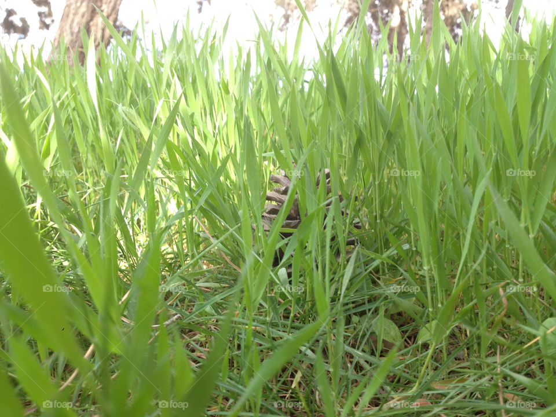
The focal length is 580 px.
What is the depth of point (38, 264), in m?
0.210
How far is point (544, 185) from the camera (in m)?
0.306
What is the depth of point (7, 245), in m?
0.208
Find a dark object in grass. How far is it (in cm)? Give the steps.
Position in the image: (295, 213)
Edges: (267, 198), (356, 242)
Apparent size = √((356 − 267)² + (242 − 198)²) = 99 px
Physical size ≈ 8.0 cm
Distance from the camera = focal length × physical size / apparent size = 580 × 8.0 / 99 = 46.9 cm
